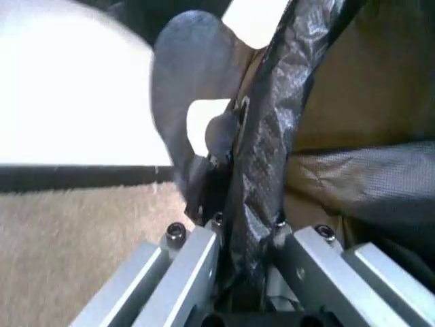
camera to point (29,104) distance pls 32.6 centimeters.
camera to point (109,249) distance pls 46.1 centimeters.
I'd like the distance from the camera to point (176,283). 6.7 centimeters.
Is point (144,220) more in the foreground than point (102,39)? Write 1 for yes and 0 for no. 0
What is the distance between the camera and point (126,186)? 57.4 centimeters.
